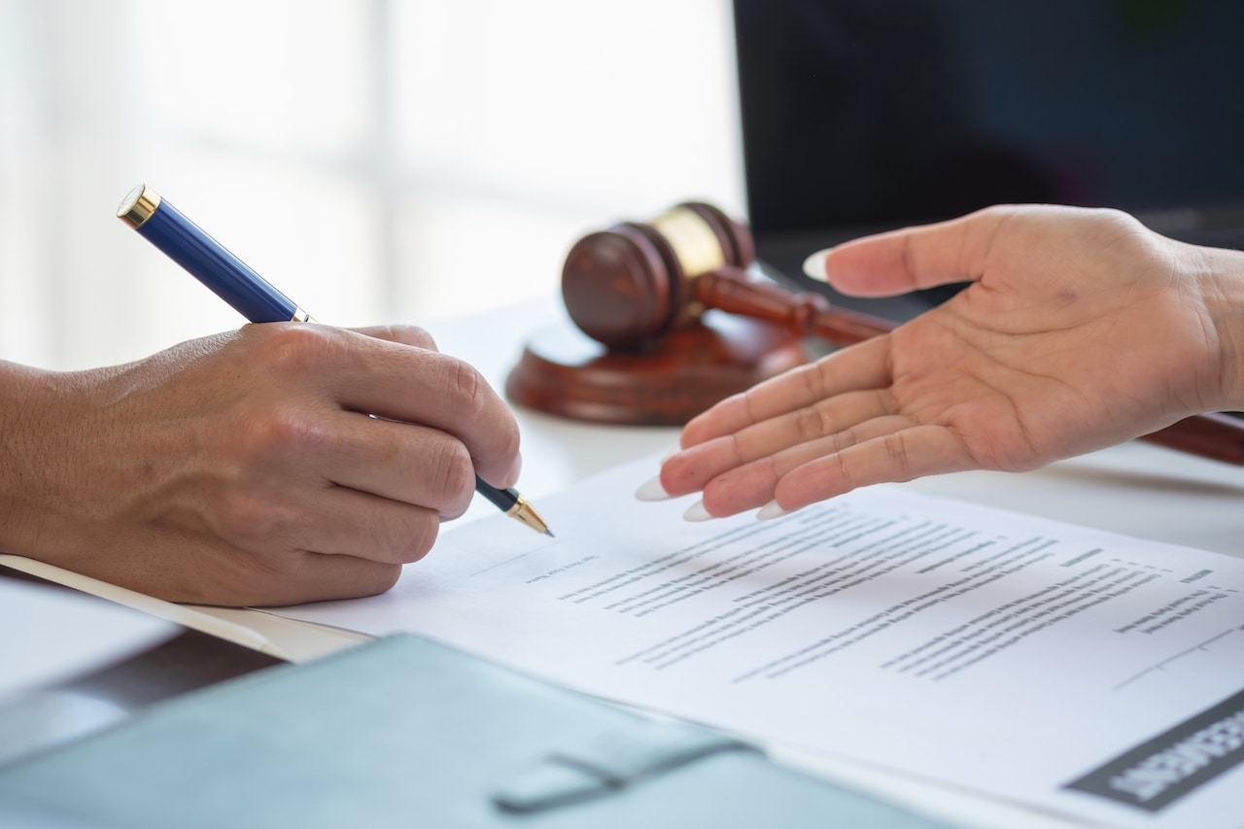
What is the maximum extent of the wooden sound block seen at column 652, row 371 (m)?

0.101 m

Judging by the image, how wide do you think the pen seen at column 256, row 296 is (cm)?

1.0 cm

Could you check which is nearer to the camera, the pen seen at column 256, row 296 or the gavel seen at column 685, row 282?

the pen

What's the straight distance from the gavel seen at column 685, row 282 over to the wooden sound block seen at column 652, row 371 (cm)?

3.6 cm

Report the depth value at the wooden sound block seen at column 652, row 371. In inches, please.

27.7 in

